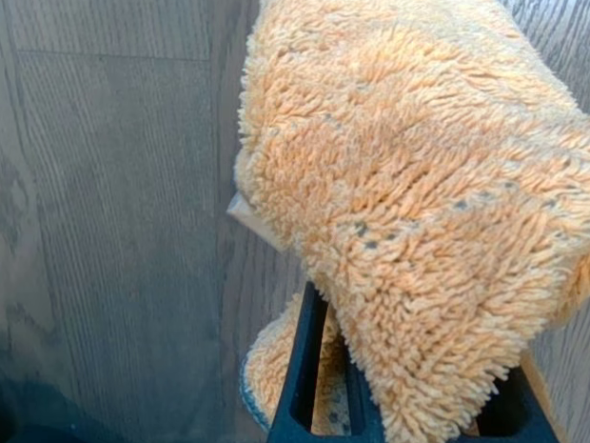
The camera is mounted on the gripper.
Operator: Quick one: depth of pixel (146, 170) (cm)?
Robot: It's 43.4 centimeters away.
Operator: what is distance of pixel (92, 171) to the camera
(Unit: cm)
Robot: Close to 43.9 centimeters.
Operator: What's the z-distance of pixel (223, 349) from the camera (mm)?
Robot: About 480 millimeters from the camera.
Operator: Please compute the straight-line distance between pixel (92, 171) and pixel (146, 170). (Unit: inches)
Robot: About 1.5 inches apart.
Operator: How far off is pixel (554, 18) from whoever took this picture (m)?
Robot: Pixel (554, 18) sits about 0.371 meters away.
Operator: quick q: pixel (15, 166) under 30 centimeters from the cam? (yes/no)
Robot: no
